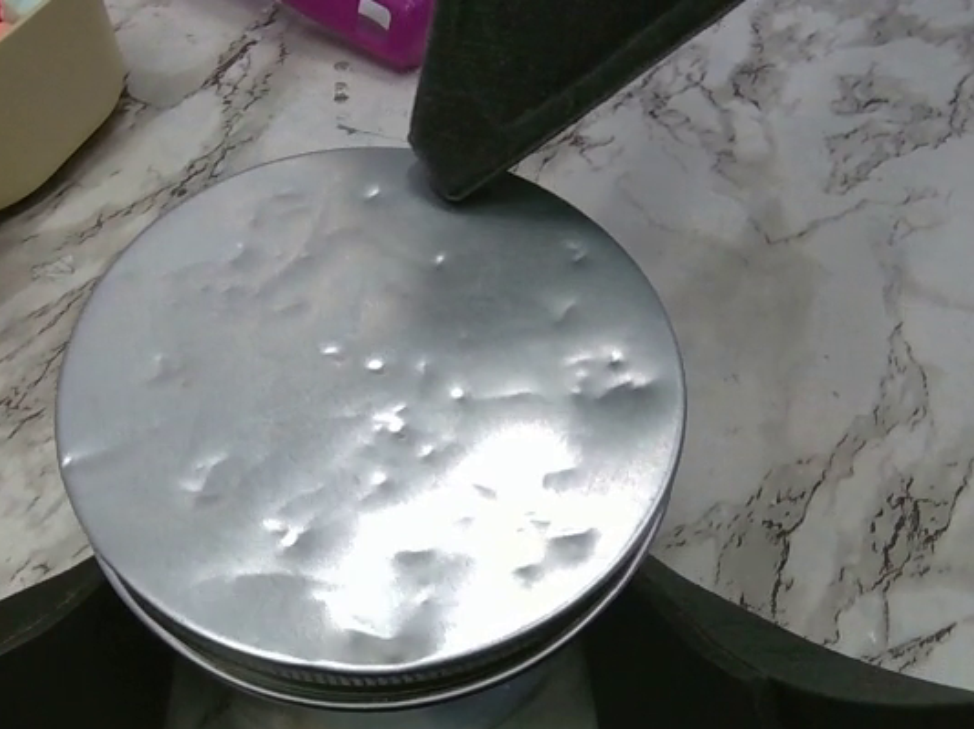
> Determine the physical width of the shiny silver lid at x=373, y=415.
The estimated width of the shiny silver lid at x=373, y=415 is 79 millimeters.
> Camera-wise, the purple scoop at x=390, y=28 or the shiny silver lid at x=373, y=415, which is closer?
Of the purple scoop at x=390, y=28 and the shiny silver lid at x=373, y=415, the camera is closer to the shiny silver lid.
